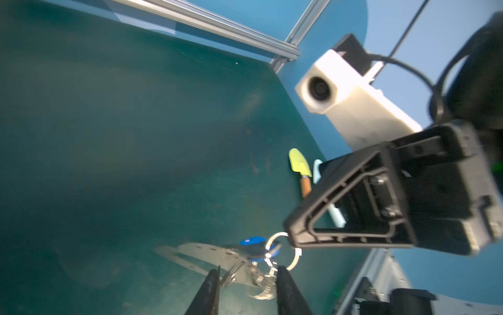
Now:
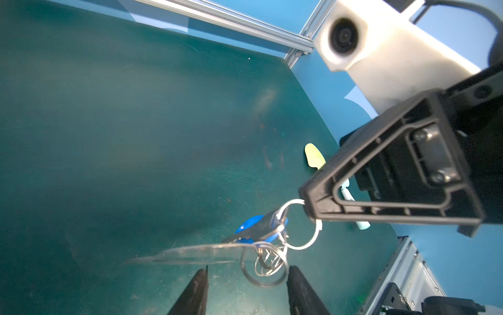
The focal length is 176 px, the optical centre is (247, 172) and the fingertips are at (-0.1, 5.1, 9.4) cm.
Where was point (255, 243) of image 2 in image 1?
[248, 259]
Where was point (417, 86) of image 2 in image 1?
[376, 131]
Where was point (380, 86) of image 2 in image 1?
[350, 126]
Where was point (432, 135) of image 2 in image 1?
[383, 180]
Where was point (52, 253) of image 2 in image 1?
[40, 265]
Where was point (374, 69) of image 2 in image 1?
[344, 114]
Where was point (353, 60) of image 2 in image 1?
[327, 108]
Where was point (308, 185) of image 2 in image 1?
[290, 221]
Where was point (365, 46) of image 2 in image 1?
[336, 101]
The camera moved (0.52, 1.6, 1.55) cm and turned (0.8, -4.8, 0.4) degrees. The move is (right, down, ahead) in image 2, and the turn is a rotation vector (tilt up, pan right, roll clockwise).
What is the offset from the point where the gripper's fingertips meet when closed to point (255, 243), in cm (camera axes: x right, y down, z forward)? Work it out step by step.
Match in image 1: (248, 259)
Lens distortion: small, but non-square pixels can throw off triangulation
Depth by eye ≈ 9.2 cm
Right of the camera ≈ 0.4 cm
Down from the camera ≈ 3.4 cm
Offset = (right, down, depth) - fingertips = (0.4, 3.4, 9.2) - (-0.1, 5.1, 9.4) = (0.5, -1.7, -0.2) cm
Would closing now pinch that exact spot? maybe
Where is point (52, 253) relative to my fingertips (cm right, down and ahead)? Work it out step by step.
Match in image 1: (40, 265)
Lens distortion: small
Corrected for the turn = (40, 265) rotated by (-0.8, 4.8, -0.4) degrees = (71, 261)
Disparity in x = 71 - 52 = 19 px
Pixels from centre = 71 - 247 = -176 px
Depth = (focal length * move right - pixels from centre * move ahead) / disparity = (176 * 0.52 - (-176) * 1.55) / 19 = (91.52 - (-272.8)) / 19 = 364.32 / 19 = 19.2 cm
Right of the camera ≈ -21.4 cm
Down from the camera ≈ 8.1 cm
Offset = (right, down, depth) - fingertips = (-21.4, 8.1, 19.2) - (-0.1, 5.1, 9.4) = (-21.3, 3.0, 9.8) cm
Would closing now pinch that exact spot? no
